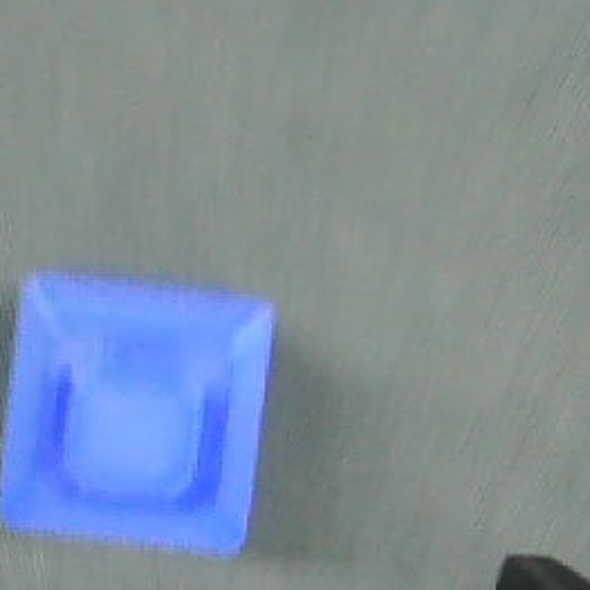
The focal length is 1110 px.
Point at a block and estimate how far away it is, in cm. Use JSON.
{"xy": [140, 375], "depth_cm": 18.0}
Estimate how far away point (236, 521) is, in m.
0.194
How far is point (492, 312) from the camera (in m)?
0.262
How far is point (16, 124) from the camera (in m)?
0.261
